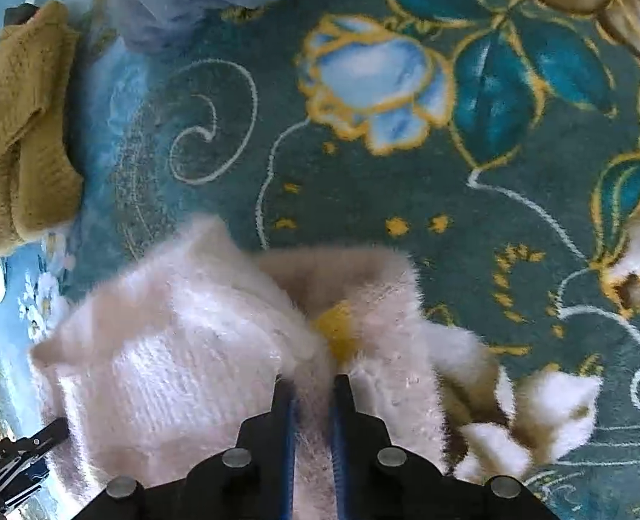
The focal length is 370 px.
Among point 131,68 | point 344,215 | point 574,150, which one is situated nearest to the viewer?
point 574,150

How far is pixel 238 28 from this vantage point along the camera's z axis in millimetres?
190

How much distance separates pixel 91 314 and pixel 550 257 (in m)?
0.257

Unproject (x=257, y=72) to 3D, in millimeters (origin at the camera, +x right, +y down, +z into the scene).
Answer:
(-33, -104, 185)

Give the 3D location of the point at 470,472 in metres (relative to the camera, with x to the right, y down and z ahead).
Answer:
(0.072, 0.098, 0.144)

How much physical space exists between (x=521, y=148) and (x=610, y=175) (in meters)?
0.041

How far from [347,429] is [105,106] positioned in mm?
300

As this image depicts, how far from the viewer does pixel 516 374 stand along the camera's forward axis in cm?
13.5

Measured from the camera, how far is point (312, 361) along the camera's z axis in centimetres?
11.8

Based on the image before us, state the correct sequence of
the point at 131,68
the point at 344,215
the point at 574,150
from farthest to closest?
the point at 131,68
the point at 344,215
the point at 574,150

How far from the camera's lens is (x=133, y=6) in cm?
15.5

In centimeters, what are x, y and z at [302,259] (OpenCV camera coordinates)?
(-0.7, 0.0, 15.5)

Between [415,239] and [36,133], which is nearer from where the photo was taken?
[415,239]

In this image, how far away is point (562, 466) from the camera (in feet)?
0.407

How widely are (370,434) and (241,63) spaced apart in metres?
0.197

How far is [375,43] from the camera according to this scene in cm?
15.5

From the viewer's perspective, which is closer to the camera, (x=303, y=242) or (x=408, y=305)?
(x=408, y=305)

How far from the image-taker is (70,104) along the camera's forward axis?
27.9 cm

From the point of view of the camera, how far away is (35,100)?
0.226 meters

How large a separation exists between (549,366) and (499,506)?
92 mm

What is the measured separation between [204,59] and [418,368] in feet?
0.691

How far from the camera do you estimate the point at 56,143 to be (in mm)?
247

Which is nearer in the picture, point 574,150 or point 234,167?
point 574,150
